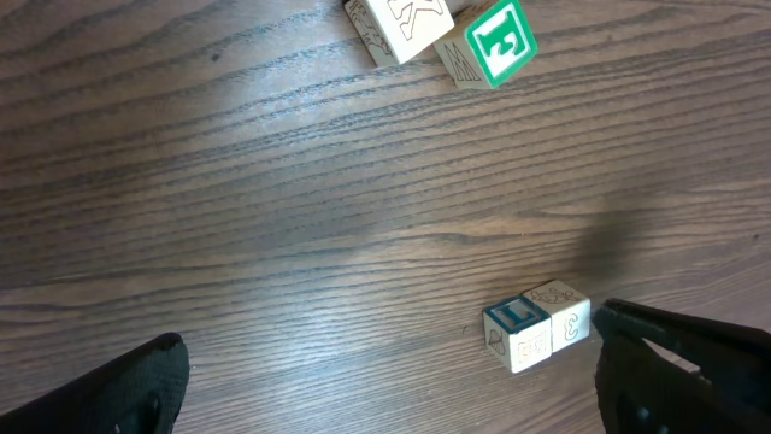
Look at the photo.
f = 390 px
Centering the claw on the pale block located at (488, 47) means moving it 45 mm to the right and 64 mm up.
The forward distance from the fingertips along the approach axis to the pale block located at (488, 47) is 113 mm.
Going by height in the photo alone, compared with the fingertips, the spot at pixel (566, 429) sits lower.
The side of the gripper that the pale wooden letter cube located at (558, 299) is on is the right.
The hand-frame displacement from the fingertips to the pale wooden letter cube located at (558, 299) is 113 mm to the right, 88 mm down and 135 mm forward.
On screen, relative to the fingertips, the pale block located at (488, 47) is higher.
